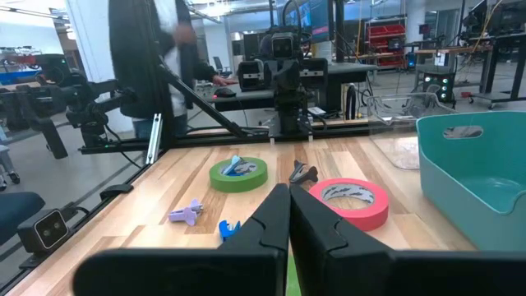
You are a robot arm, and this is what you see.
Counting only the direction the gripper points, the green tape roll is ahead of the jaw tips by 35.3cm.
Seen from the wrist camera, the green tape roll is offset from the fingertips by 4.9cm to the left.
